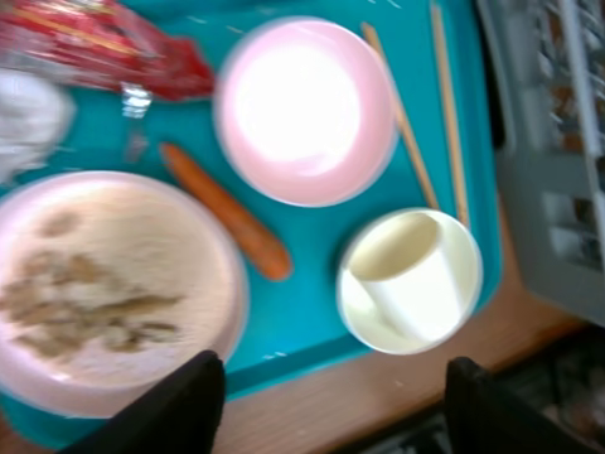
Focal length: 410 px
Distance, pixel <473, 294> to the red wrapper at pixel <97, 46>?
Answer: 316 millimeters
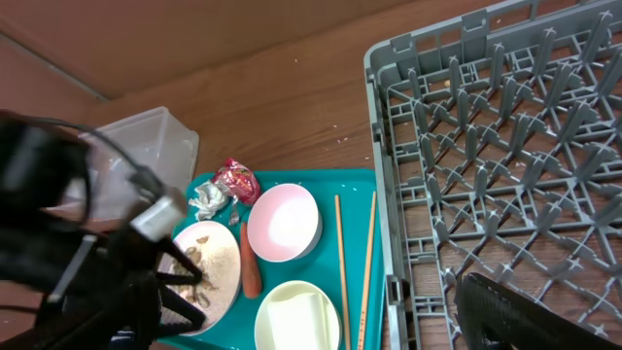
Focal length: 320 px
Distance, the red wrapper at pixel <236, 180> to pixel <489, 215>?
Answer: 396 millimeters
